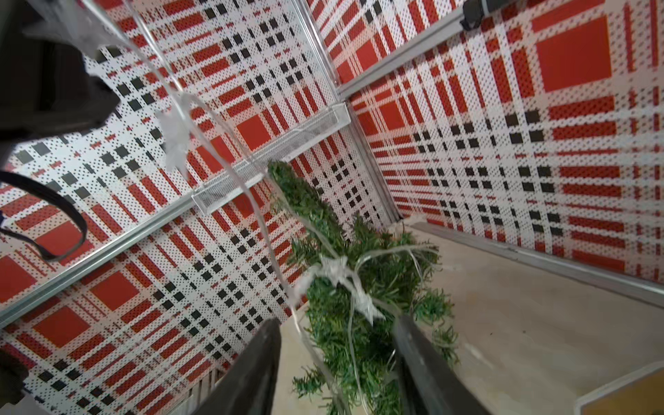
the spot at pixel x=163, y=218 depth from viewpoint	567 mm
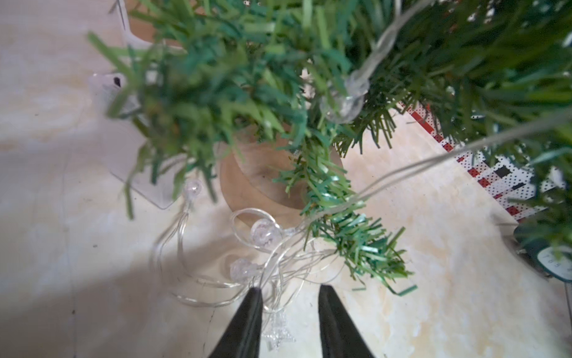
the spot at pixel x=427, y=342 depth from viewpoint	191 mm
